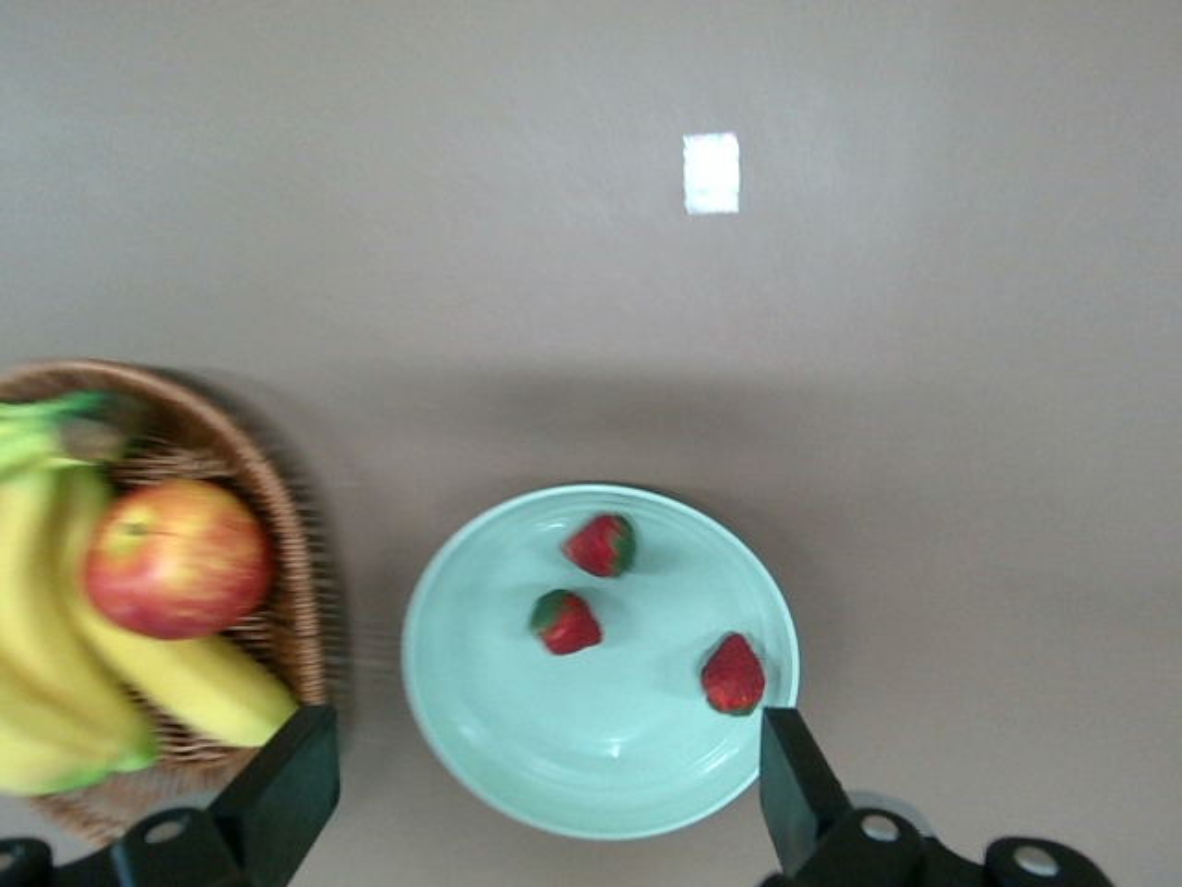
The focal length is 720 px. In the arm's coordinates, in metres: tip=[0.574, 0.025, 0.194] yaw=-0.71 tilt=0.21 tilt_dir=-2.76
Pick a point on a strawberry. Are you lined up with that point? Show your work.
Strawberry: pixel (732, 673)
Going straight down, the gripper lands at: (611, 482)
Error right in the image ≈ 0.059 m
Error up in the image ≈ -0.097 m
Image right, in the arm's axes = (cos(yaw), sin(yaw)) = (cos(-0.71), sin(-0.71)) = (0.758, -0.652)
Image up, in the arm's axes = (-sin(yaw), cos(yaw)) = (0.652, 0.758)
Move = error right × image right + error up × image up = 0.059 × (0.758, -0.652) + (-0.097) × (0.652, 0.758) = (-0.019, -0.112) m
Goal = tip + move = (0.574, 0.025) + (-0.019, -0.112) = (0.555, -0.087) m
Distance to move = √((-0.019)² + (-0.112)²) = 0.114 m
Lined up (within 0.02 m)? 0.114 ≥ 0.02, so no
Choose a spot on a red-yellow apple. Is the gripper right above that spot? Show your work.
Red-yellow apple: pixel (178, 558)
Going straight down, the gripper lands at: (611, 482)
Error right in the image ≈ -0.185 m
Error up in the image ≈ -0.022 m
Image right, in the arm's axes = (cos(yaw), sin(yaw)) = (cos(-0.71), sin(-0.71)) = (0.758, -0.652)
Image up, in the arm's axes = (-sin(yaw), cos(yaw)) = (0.652, 0.758)
Move = error right × image right + error up × image up = -0.185 × (0.758, -0.652) + (-0.022) × (0.652, 0.758) = (-0.155, 0.104) m
Goal = tip + move = (0.574, 0.025) + (-0.155, 0.104) = (0.419, 0.129) m
Distance to move = √((-0.155)² + 0.104²) = 0.187 m
Lined up (within 0.02 m)? 0.187 ≥ 0.02, so no
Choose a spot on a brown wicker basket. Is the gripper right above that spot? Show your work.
Brown wicker basket: pixel (198, 438)
Going straight down, the gripper lands at: (611, 482)
Error right in the image ≈ -0.206 m
Error up in the image ≈ 0.018 m
Image right, in the arm's axes = (cos(yaw), sin(yaw)) = (cos(-0.71), sin(-0.71)) = (0.758, -0.652)
Image up, in the arm's axes = (-sin(yaw), cos(yaw)) = (0.652, 0.758)
Move = error right × image right + error up × image up = -0.206 × (0.758, -0.652) + 0.018 × (0.652, 0.758) = (-0.144, 0.148) m
Goal = tip + move = (0.574, 0.025) + (-0.144, 0.148) = (0.430, 0.173) m
Distance to move = √((-0.144)² + 0.148²) = 0.206 m
Lined up (within 0.02 m)? 0.206 ≥ 0.02, so no
